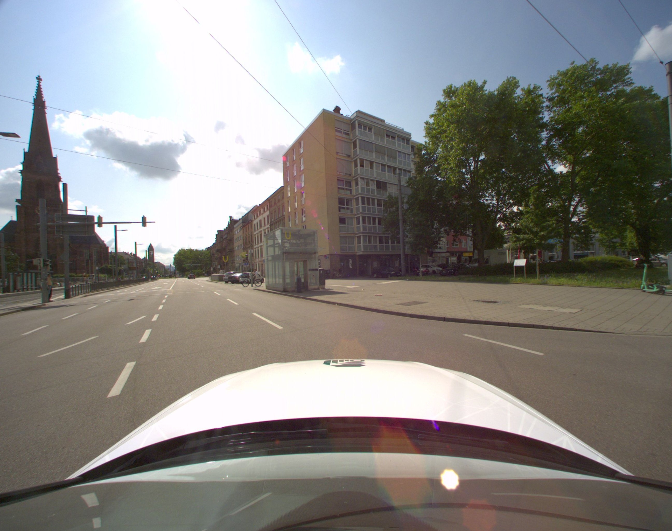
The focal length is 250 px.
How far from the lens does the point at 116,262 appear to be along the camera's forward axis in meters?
36.8

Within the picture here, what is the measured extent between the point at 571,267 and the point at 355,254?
23.5 metres

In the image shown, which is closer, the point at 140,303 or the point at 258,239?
the point at 140,303

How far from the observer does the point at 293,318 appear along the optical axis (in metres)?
8.35

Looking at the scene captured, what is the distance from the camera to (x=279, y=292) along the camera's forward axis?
54.6 ft

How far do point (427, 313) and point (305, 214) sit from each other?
3371 cm

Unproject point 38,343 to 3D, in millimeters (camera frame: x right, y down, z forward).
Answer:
(-7660, 1989, 6374)

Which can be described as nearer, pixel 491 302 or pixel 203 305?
pixel 491 302

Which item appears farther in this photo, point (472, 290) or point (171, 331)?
point (472, 290)

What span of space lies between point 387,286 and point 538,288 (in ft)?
27.5

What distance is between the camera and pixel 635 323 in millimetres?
6125

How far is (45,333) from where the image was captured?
24.3 feet

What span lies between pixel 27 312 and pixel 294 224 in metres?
32.8

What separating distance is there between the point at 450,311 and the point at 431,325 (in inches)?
69.1

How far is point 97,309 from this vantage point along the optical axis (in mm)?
12514

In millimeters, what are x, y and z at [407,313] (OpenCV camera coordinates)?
(2124, 1553, 7983)

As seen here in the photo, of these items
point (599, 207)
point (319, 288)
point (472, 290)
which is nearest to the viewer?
point (472, 290)

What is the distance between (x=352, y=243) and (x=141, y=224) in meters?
23.7

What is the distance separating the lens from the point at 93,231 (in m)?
18.9

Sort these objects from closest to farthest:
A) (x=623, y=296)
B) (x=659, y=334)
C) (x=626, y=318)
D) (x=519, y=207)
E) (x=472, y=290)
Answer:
1. (x=659, y=334)
2. (x=626, y=318)
3. (x=623, y=296)
4. (x=472, y=290)
5. (x=519, y=207)

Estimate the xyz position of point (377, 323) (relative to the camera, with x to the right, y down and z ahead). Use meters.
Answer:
(1.04, 1.66, 7.10)

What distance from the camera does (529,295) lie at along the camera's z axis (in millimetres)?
11059

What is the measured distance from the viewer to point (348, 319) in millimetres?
7903
